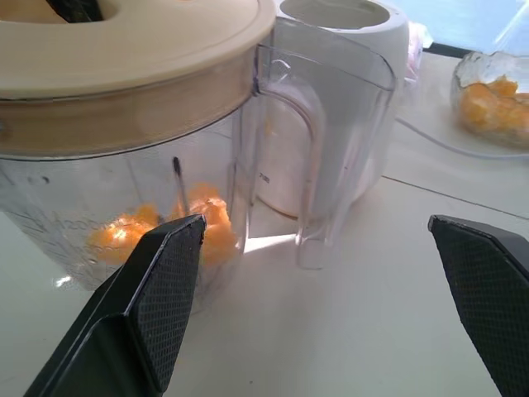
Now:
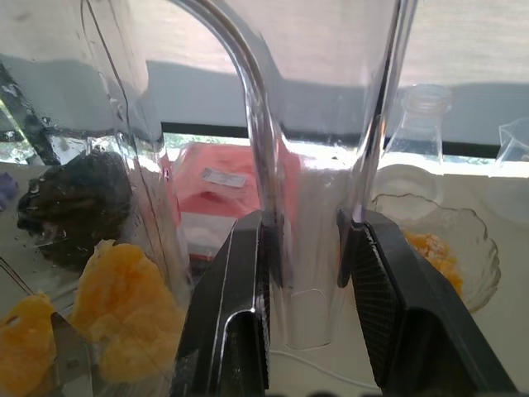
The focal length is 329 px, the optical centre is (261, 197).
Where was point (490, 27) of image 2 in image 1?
out of view
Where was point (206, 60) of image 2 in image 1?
out of view
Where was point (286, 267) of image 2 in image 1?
moved
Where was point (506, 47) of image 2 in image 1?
out of view
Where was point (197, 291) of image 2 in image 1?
on the gripper
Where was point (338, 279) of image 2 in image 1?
on the gripper
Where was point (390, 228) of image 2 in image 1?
on the gripper
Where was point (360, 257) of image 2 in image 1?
on the gripper
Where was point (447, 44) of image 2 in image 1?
out of view
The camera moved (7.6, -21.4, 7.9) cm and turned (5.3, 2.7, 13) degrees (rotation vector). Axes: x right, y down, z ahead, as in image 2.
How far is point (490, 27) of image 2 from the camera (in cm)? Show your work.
Match in image 1: out of view, so can't triangulate
Depth ≈ 53.8 cm
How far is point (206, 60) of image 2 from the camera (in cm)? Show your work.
Match in image 1: out of view, so can't triangulate
Depth ≈ 69.2 cm
